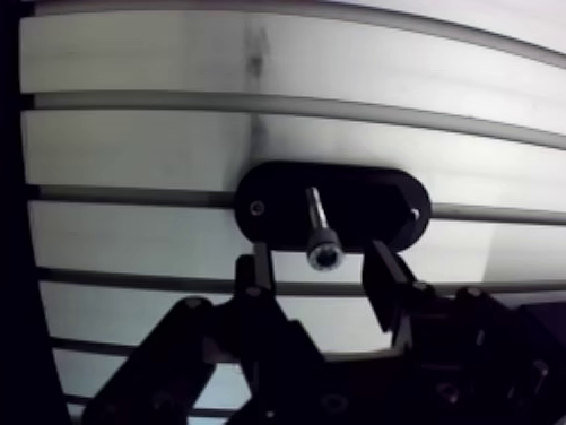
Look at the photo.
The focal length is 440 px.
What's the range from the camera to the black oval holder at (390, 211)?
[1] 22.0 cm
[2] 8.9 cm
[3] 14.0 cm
1
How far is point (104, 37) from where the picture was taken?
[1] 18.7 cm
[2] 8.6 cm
1
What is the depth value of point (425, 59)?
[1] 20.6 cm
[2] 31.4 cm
1
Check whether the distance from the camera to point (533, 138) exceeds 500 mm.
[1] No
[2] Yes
1
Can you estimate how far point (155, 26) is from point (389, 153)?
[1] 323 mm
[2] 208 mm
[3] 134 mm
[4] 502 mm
3
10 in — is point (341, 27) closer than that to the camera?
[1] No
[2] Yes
2
